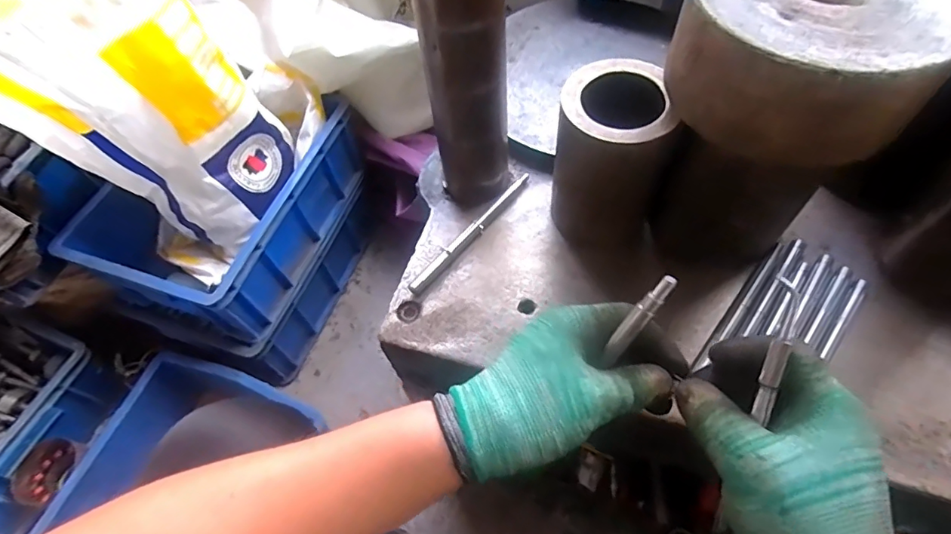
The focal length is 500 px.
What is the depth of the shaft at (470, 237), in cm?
46.9
